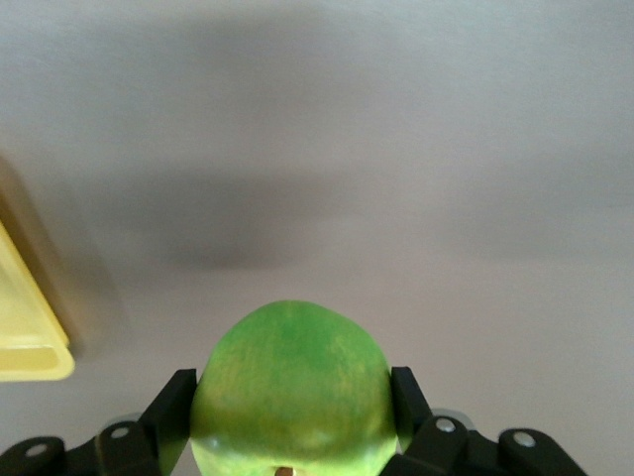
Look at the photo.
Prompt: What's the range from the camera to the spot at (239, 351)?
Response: about 138 mm

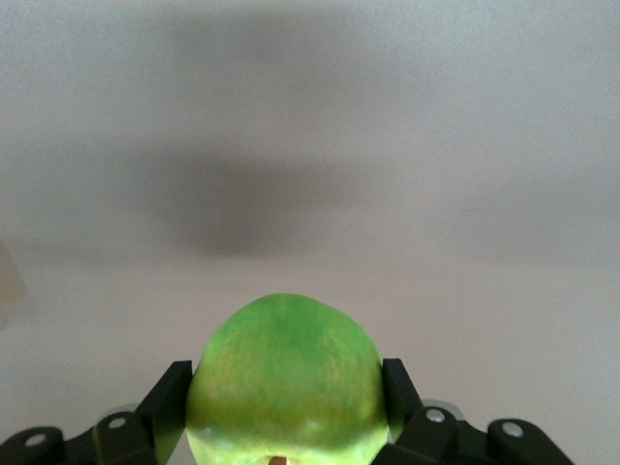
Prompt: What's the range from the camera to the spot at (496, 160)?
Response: about 303 mm

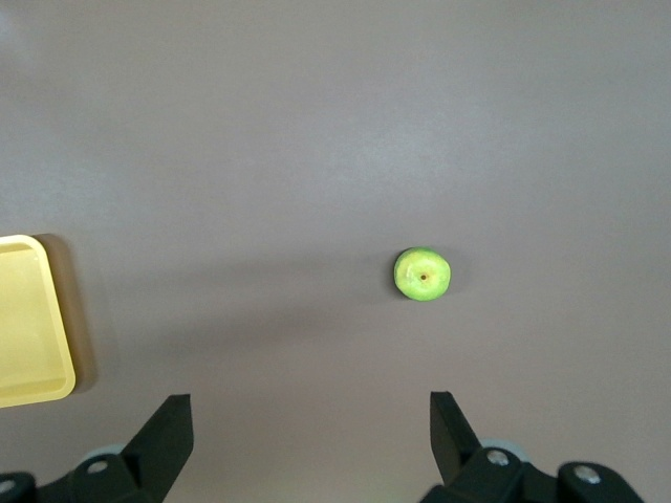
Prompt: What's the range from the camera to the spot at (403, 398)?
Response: about 667 mm

